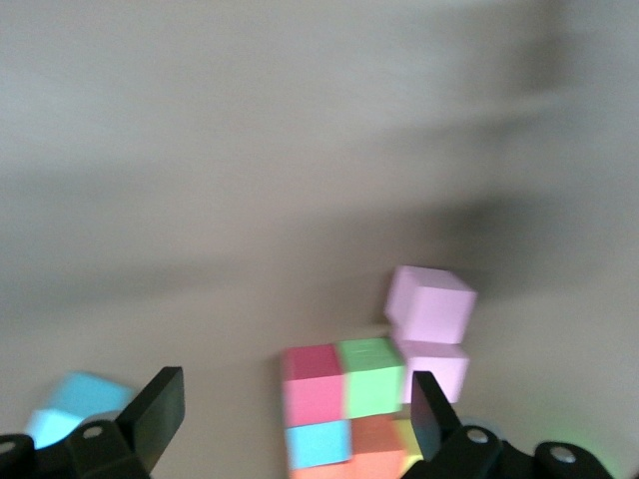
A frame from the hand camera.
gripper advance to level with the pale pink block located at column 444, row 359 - 22.9 cm
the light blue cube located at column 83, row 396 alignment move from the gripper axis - left: 23.5 cm and down: 11.4 cm
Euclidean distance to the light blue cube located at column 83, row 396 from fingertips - 34.0 cm
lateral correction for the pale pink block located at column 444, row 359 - right
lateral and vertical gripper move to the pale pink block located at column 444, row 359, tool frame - right: 13.6 cm and down: 7.8 cm
